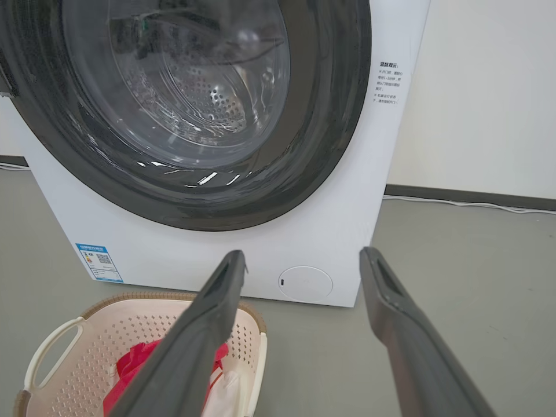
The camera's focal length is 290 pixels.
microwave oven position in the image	No microwave oven in view
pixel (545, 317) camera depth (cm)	56.8
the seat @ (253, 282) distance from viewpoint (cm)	No seat in this image
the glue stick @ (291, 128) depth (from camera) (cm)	Not in the image
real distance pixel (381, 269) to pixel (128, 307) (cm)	51.8
